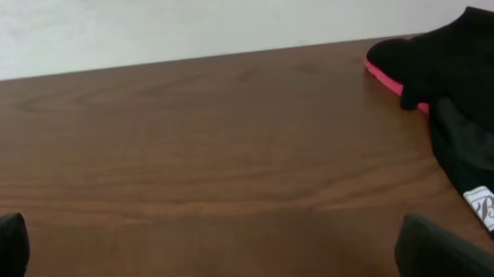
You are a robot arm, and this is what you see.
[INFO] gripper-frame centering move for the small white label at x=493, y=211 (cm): right by 21.0 and down by 11.5
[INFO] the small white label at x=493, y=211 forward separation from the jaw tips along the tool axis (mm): 150
